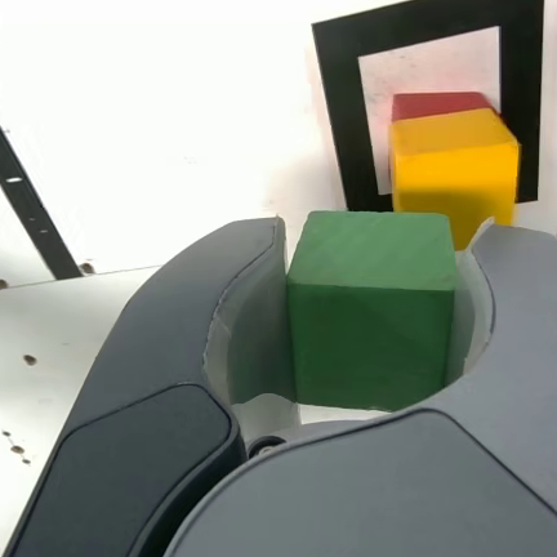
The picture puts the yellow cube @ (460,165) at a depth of 169 millimetres.
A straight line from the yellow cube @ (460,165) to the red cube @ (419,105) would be 73 millimetres long.
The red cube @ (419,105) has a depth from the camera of 230 millimetres.
